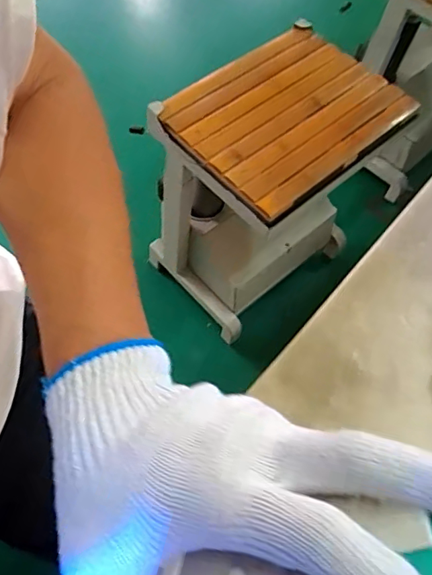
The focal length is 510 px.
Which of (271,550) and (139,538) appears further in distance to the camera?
(139,538)

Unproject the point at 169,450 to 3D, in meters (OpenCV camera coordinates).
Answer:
(-0.020, 0.069, 0.220)

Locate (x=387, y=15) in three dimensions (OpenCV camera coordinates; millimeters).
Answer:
(365, -582, 1107)

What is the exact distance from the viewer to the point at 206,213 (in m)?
1.05

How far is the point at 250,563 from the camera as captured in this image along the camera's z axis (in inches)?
8.35

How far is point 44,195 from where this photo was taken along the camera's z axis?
30.8 centimetres

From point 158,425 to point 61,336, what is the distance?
0.08m

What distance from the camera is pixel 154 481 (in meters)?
0.21

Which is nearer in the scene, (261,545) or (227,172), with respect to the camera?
(261,545)

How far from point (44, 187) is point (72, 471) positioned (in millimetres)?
171

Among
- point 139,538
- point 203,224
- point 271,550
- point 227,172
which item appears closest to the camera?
point 271,550

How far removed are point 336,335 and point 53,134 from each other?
9.50 inches

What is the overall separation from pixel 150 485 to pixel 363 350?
21.2 centimetres

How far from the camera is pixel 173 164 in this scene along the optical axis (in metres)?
0.91

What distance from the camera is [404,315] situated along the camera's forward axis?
39.1 cm

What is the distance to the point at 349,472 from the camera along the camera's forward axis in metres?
0.21

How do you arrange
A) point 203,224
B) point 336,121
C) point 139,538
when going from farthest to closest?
point 203,224, point 336,121, point 139,538

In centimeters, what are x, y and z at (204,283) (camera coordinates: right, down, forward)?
(-2.7, -0.9, 114.0)

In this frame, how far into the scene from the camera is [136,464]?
0.22 metres

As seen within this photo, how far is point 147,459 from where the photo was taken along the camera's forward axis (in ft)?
0.71

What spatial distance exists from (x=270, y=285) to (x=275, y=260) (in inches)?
2.74

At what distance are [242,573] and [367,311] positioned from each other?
0.23m

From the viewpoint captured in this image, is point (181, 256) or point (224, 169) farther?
point (181, 256)
